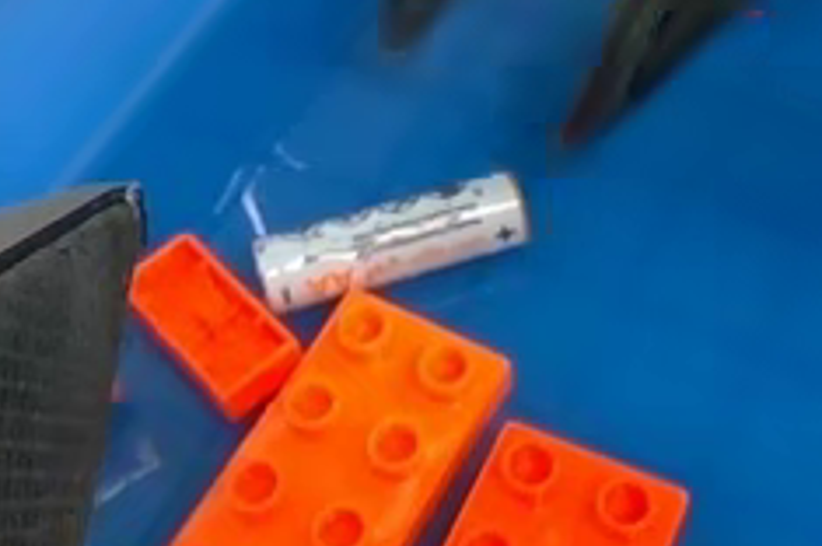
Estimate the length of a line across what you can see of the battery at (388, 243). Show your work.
True size ≈ 4.6 cm
Edges: (261, 275), (526, 209)
Size in the image = √((526 - 261)² + (275 - 209)²) = 273 px
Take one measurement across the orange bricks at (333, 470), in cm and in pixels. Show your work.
True size ≈ 3.1 cm
Edges: (256, 423), (426, 527)
Size in the image = √((426 - 256)² + (527 - 423)²) = 199 px
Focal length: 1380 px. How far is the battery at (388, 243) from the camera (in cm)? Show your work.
Distance = focal length · true size / size in the image = 1380 · 4.6 / 273 = 23.3 cm
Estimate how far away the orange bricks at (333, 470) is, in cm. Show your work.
Distance = focal length · true size / size in the image = 1380 · 3.1 / 199 = 21.5 cm
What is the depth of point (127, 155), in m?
0.26
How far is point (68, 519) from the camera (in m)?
0.08
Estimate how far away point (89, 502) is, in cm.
8.9
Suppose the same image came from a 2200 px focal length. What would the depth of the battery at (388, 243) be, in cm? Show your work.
Distance = focal length · true size / size in the image = 2200 · 4.6 / 273 = 37.1 cm
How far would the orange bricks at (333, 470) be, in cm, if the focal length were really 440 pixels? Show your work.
Distance = focal length · true size / size in the image = 440 · 3.1 / 199 = 6.9 cm
